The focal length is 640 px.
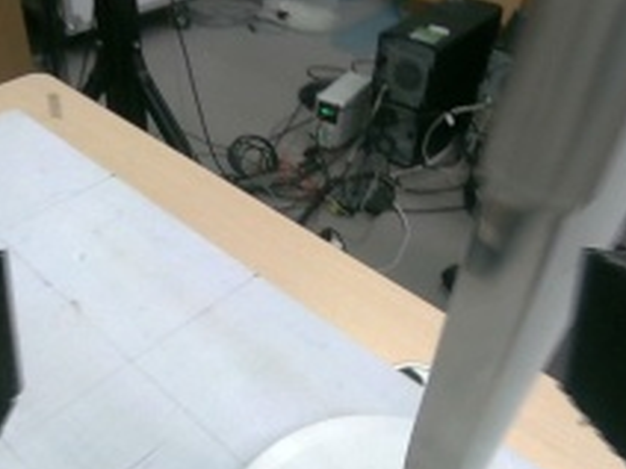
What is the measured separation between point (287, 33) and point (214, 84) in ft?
1.701

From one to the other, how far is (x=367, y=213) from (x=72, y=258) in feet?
4.133

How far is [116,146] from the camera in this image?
689 millimetres

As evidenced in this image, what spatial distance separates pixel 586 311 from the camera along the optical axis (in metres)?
0.098

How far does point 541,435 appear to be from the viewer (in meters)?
0.448

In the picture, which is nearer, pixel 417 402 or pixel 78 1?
pixel 417 402

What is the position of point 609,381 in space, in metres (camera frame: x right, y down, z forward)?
(0.039, 0.020, 0.092)

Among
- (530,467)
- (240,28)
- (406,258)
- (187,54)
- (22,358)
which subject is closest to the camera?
(530,467)

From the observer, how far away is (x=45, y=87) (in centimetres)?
78.9

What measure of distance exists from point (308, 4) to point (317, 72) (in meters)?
0.674

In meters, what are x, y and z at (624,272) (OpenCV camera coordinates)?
(0.040, 0.005, 0.091)

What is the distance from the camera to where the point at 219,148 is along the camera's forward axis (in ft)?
6.370

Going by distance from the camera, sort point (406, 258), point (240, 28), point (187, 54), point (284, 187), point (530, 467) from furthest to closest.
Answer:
point (240, 28)
point (187, 54)
point (284, 187)
point (406, 258)
point (530, 467)

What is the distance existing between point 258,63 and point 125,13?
37.48 inches

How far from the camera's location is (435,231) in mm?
1705

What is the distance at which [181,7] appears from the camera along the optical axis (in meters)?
2.740

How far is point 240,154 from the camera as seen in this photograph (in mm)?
1788

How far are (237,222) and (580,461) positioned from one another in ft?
1.092

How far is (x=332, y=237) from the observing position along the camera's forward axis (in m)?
1.593

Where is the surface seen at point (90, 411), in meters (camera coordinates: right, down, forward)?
(-0.149, 0.118, 0.409)

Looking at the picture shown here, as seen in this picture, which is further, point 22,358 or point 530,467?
point 22,358

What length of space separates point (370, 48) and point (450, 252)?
1.215m

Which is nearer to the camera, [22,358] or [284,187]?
[22,358]
